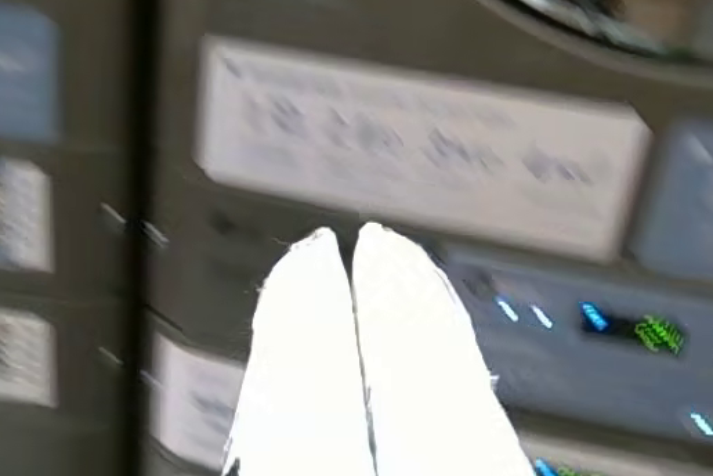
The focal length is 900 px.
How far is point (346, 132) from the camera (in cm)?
58.5
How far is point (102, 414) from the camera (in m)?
0.808
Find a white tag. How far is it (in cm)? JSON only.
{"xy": [482, 161], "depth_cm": 56.7}
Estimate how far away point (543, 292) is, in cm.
59.6
